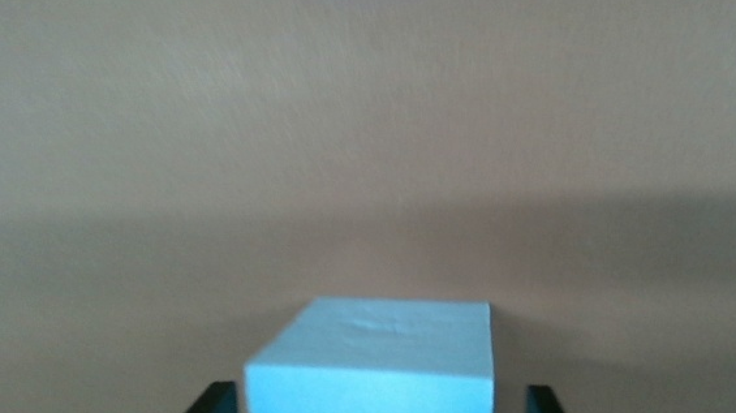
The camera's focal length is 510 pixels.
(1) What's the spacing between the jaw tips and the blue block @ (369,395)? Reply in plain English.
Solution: The blue block @ (369,395) is located 44 mm from the end effector's fingertips.
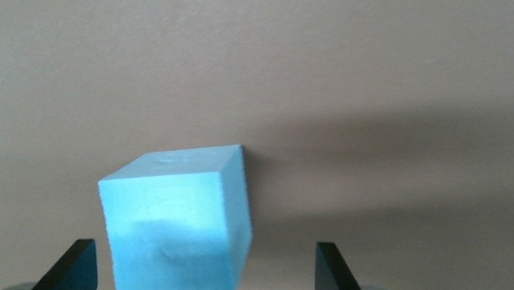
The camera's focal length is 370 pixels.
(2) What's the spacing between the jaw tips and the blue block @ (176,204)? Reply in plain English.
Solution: The blue block @ (176,204) is located 25 mm from the end effector's fingertips.
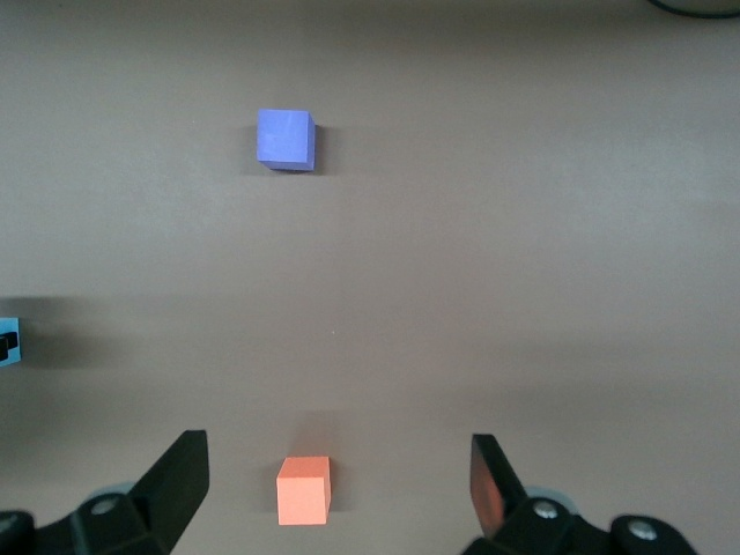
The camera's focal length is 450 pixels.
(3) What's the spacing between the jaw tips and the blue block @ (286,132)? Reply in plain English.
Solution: The blue block @ (286,132) is located 442 mm from the end effector's fingertips.
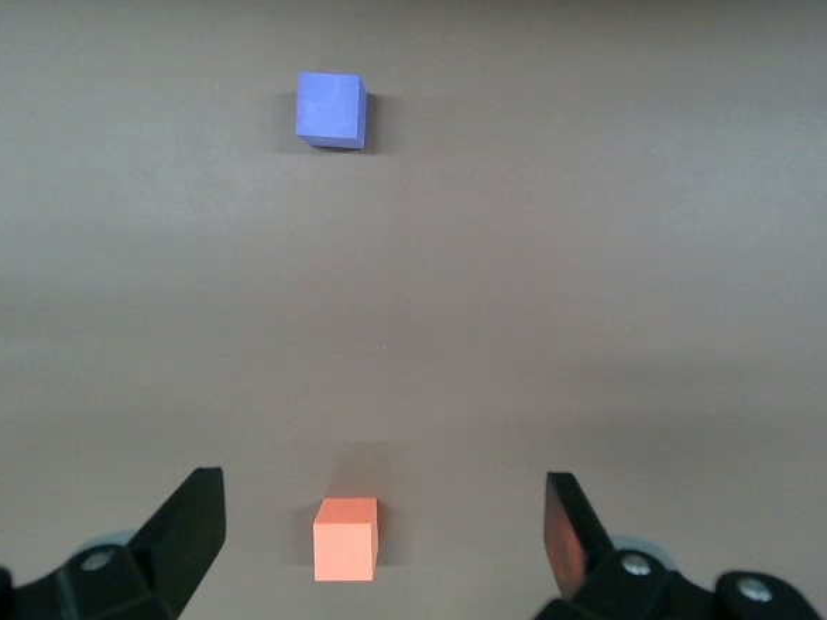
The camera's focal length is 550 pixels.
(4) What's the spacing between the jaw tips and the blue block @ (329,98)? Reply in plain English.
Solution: The blue block @ (329,98) is located 443 mm from the end effector's fingertips.
